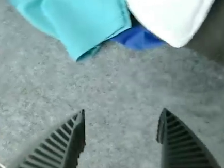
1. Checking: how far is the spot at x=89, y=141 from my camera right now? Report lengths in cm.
Approximately 24 centimeters.
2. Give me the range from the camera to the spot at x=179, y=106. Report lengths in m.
Approximately 0.23 meters.
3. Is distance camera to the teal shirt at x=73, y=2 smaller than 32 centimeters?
Yes.
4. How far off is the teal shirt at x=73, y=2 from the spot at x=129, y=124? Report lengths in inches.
Approximately 5 inches.
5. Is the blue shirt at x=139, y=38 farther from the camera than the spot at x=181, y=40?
Yes.
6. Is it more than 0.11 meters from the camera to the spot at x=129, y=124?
Yes.
